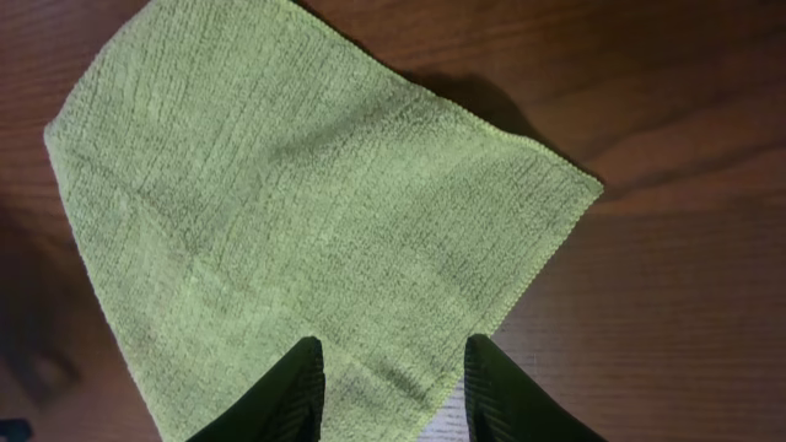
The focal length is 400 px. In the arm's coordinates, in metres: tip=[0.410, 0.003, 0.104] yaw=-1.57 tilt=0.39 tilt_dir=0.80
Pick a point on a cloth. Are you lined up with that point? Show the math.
Cloth: pixel (301, 203)
Spot straight below the gripper: (453, 253)
Gap right in the image ~ -0.082 m
Gap up in the image ~ 0.024 m
Image right, in the arm's axes = (cos(yaw), sin(yaw)) = (cos(-1.57), sin(-1.57)) = (0.001, -1.000)
Image up, in the arm's axes = (-sin(yaw), cos(yaw)) = (1.000, 0.001)
Move = gap right * image right + gap up * image up = -0.082 * (0.001, -1.000) + 0.024 * (1.000, 0.001) = (0.024, 0.082) m
Goal = tip + move = (0.410, 0.003) + (0.024, 0.082) = (0.434, 0.085) m
Length of the move = sqrt(0.024**2 + 0.082**2) = 0.085 m
Lined up (within 0.02 m)? 0.085 >= 0.02, so no
